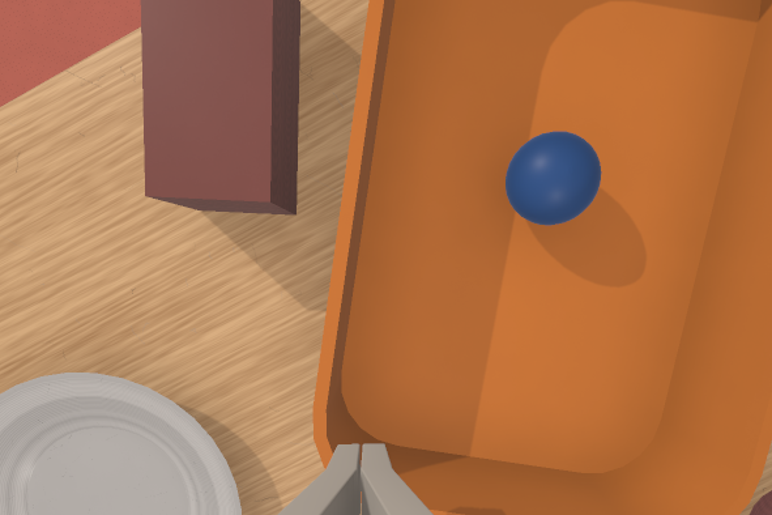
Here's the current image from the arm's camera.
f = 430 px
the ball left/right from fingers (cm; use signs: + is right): 8.2
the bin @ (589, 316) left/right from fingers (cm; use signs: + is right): 12.2
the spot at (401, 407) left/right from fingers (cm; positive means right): 1.9
